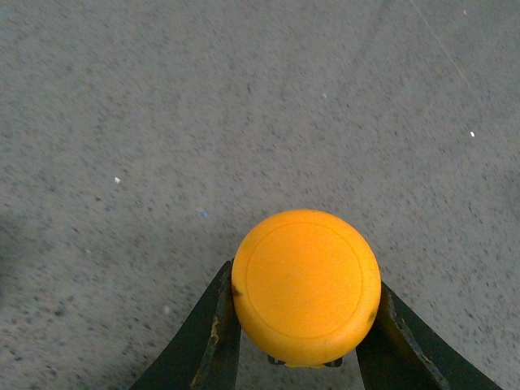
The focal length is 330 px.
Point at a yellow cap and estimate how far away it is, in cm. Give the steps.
Position in the image: (305, 279)
Endpoints: (298, 209), (316, 365)
Size in the image = √((316 − 298)² + (365 − 209)²) = 157 px
Actual size ≈ 3.8 cm
Distance = focal length × actual size ÷ size in the image = 330 × 3.8 ÷ 157 = 8.0 cm
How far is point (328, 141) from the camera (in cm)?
24.9
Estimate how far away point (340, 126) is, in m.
0.26
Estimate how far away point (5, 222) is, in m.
0.18
